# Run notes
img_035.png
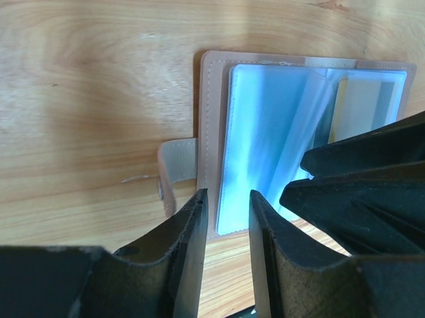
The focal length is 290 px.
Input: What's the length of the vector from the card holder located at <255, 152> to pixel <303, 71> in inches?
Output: 2.0 in
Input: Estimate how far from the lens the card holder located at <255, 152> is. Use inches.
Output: 6.2 in
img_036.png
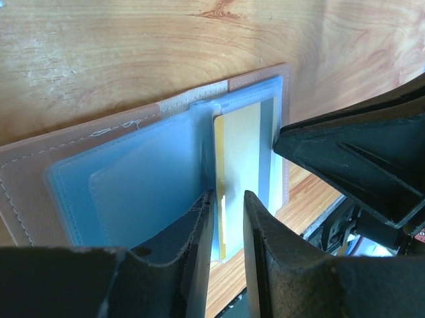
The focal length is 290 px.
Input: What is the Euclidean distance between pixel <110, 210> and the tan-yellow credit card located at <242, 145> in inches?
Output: 3.1 in
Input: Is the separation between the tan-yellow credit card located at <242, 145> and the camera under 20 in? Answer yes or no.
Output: Yes
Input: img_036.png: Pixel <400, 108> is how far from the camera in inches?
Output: 5.2 in
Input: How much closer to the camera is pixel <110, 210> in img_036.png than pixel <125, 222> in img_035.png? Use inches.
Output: 1.1 in
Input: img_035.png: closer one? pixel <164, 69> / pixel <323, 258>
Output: Pixel <323, 258>
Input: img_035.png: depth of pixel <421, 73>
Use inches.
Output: 8.1 in
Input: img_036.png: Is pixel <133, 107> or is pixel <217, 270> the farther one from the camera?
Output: Pixel <217, 270>
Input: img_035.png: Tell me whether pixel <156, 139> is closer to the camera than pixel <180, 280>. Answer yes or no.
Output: No
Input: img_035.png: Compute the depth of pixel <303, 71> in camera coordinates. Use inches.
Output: 6.1 in
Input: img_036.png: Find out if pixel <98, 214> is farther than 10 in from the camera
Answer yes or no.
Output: No
